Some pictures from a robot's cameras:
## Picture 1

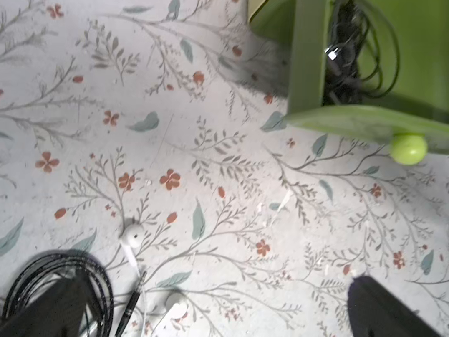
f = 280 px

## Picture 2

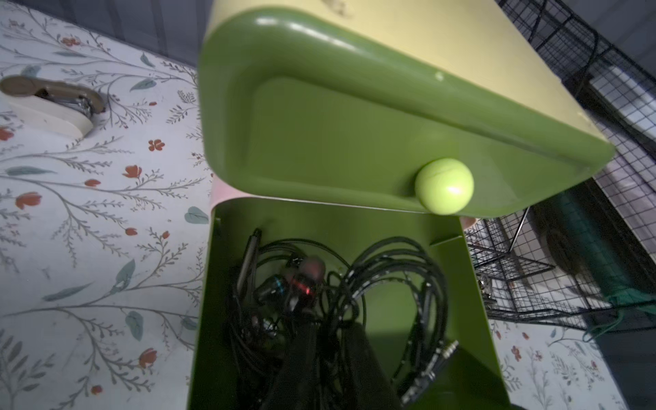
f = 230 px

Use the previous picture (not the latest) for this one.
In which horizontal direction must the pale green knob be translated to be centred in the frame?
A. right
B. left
B
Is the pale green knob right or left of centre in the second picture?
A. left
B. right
B
